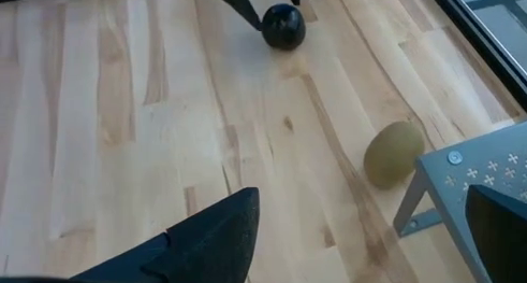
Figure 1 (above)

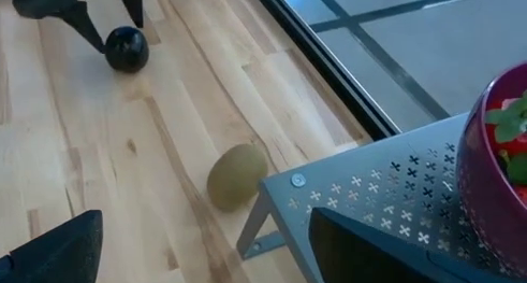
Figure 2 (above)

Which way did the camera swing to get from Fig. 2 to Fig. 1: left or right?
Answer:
left
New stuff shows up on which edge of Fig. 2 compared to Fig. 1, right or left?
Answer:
right
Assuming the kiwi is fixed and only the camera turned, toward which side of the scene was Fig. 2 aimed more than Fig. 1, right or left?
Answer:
right
